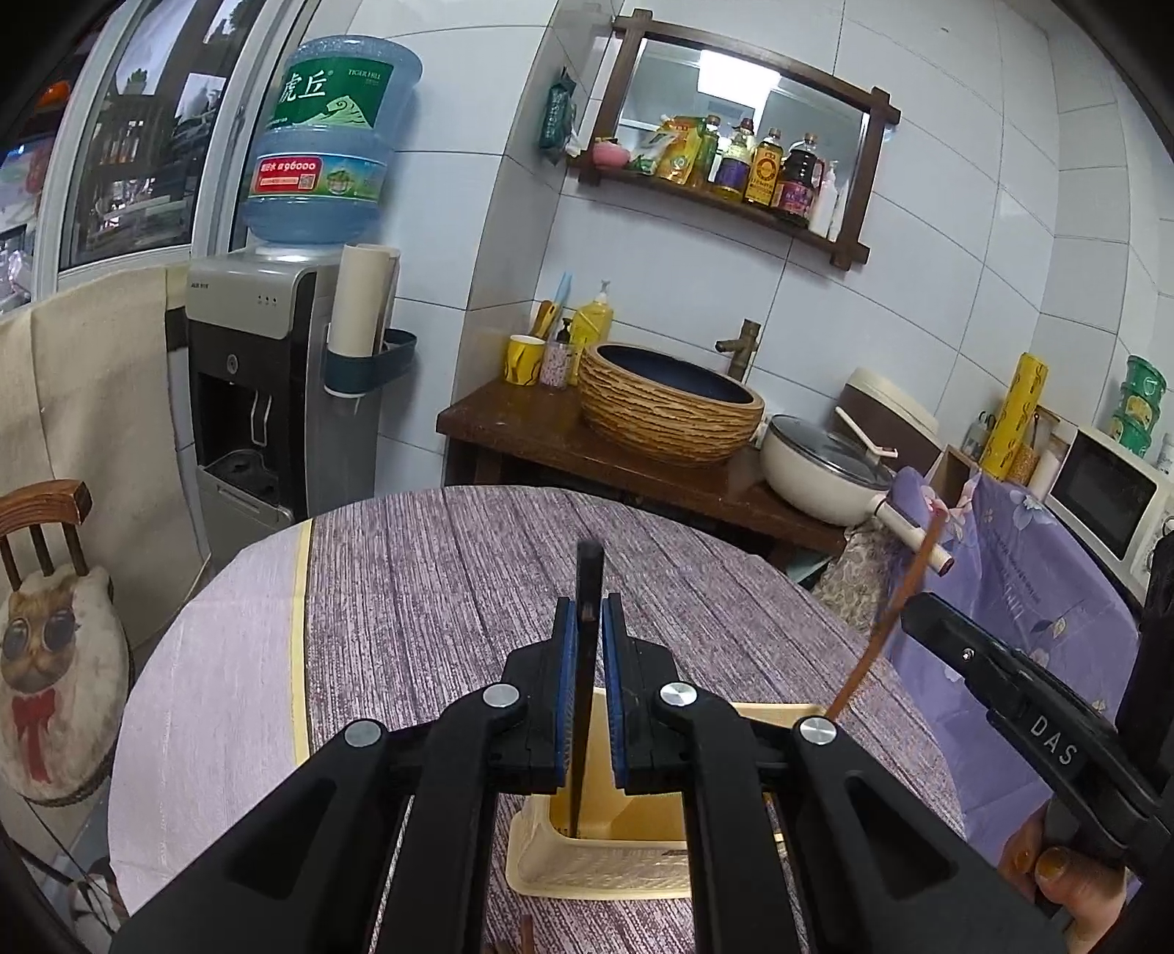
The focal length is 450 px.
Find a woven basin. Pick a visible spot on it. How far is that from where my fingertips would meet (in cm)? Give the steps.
Where the fingertips would meet: at (587, 610), depth ≈ 13.1 cm
Woven basin: at (671, 417), depth ≈ 73.5 cm
Forward = object depth - fingertip depth = 73.5 - 13.1 = 60.4 cm
Right of the fingertips ≈ 13.7 cm
Down from the fingertips ≈ -16.0 cm
Distance = sqrt(forward^2 + right^2 + down^2) = sqrt(60.4^2 + 13.7^2 + (-16.0)^2) = 64.0 cm
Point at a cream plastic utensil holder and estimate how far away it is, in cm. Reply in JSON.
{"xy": [609, 858], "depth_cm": 12.7}
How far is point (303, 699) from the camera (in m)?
0.26
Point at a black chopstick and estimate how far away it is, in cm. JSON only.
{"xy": [587, 587], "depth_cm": 11.5}
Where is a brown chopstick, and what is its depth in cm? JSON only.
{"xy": [891, 609], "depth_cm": 15.4}
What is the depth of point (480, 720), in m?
0.07
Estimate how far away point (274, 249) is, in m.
0.52
